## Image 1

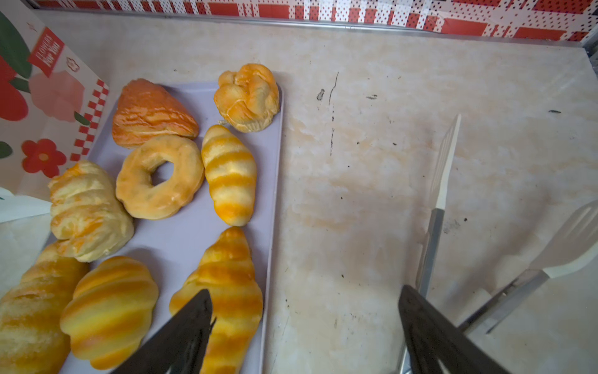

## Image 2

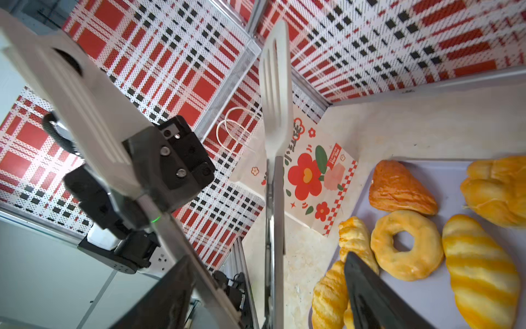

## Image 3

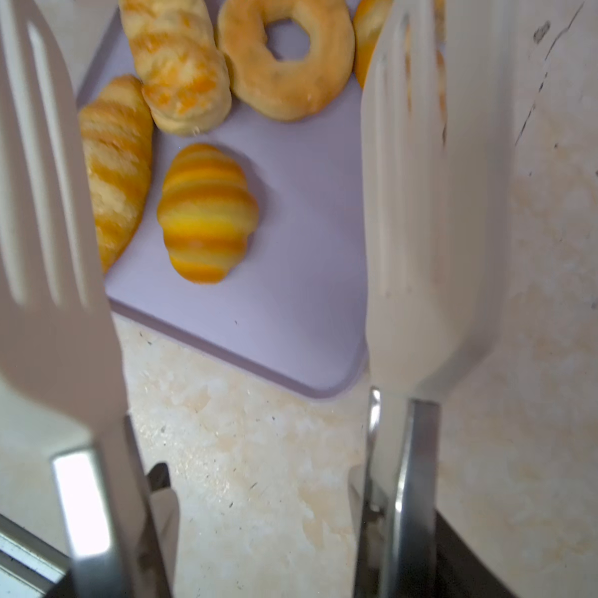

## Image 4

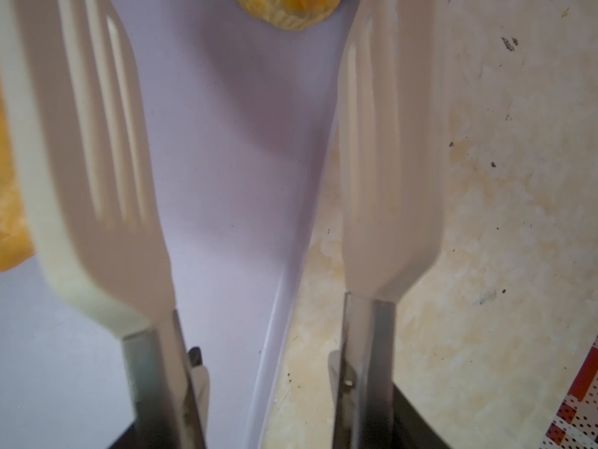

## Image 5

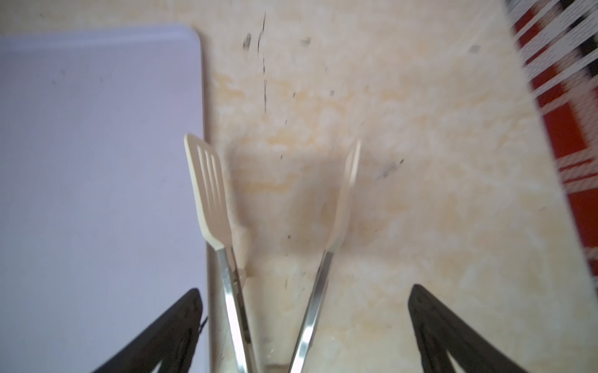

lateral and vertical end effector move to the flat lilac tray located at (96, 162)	0.206 m left, 0.009 m up
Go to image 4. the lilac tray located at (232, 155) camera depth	0.137 m
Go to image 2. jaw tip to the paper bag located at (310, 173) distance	0.366 m
